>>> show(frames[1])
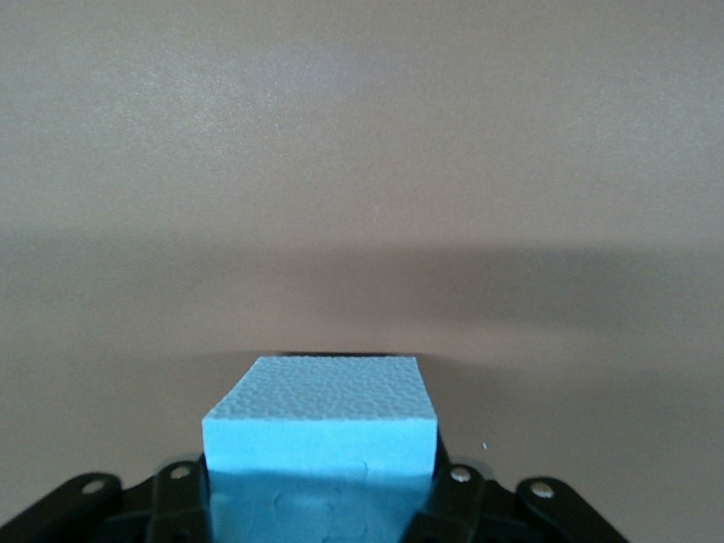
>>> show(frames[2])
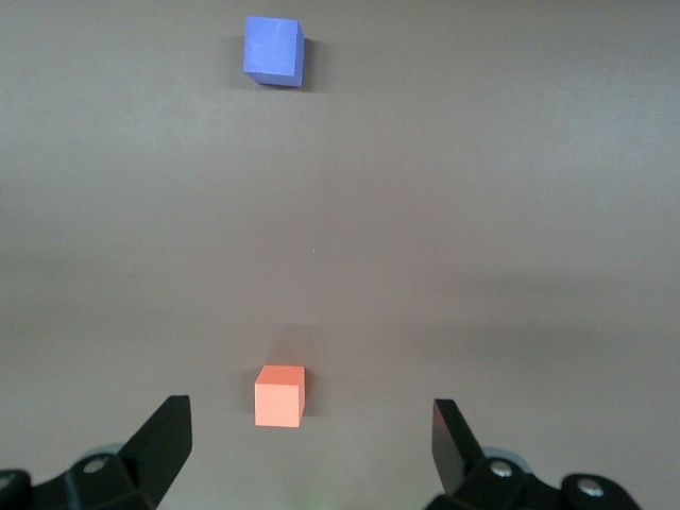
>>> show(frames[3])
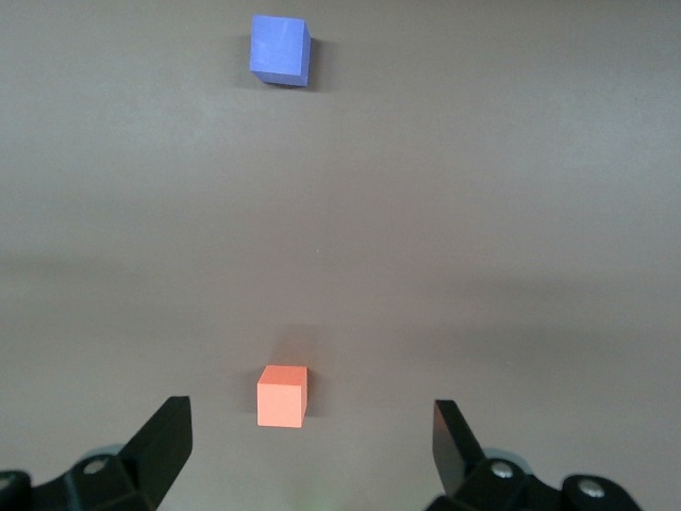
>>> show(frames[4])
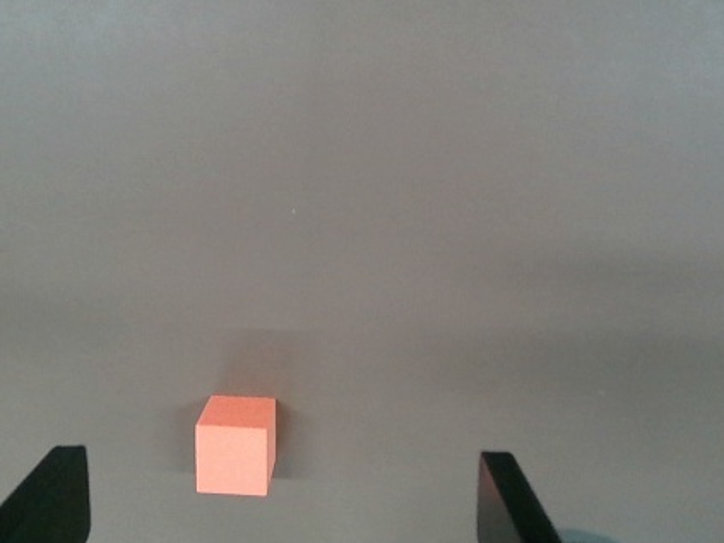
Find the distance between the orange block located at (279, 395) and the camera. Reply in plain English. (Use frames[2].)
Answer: 552 mm from the camera.
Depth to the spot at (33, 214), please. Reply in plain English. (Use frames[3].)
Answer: 568 mm or so.
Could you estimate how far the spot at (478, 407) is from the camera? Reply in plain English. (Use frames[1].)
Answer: Depth: 177 mm.
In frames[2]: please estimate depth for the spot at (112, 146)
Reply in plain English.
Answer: It's 546 mm away.
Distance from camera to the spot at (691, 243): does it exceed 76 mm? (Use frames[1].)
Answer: yes
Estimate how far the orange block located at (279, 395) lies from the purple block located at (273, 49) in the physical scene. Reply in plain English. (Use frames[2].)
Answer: I get 432 mm.
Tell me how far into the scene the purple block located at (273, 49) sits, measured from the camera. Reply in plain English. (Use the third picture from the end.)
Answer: It's about 465 mm away.
